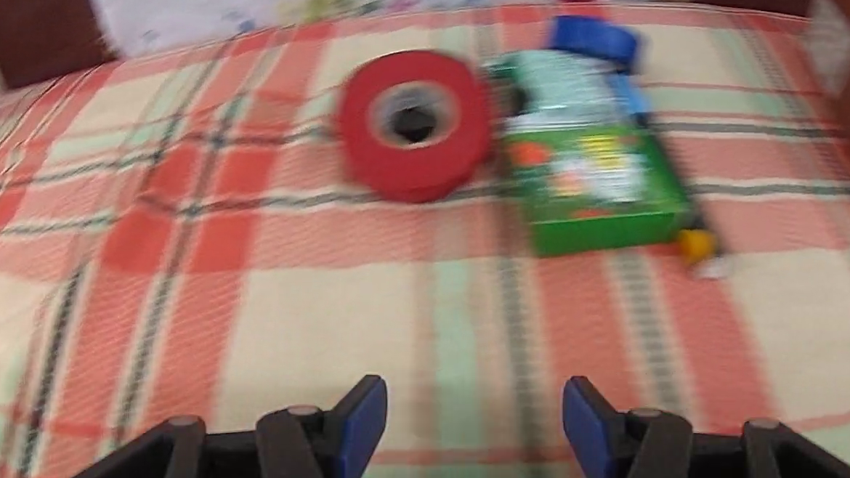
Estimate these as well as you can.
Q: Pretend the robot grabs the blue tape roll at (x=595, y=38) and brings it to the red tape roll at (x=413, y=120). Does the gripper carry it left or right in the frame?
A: left
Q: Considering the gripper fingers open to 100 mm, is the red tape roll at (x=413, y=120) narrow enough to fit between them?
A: yes
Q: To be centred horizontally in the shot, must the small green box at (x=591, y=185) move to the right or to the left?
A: left
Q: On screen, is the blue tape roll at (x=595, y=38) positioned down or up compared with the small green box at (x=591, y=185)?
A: up
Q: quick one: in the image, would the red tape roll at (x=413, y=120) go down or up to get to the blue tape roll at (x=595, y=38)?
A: up
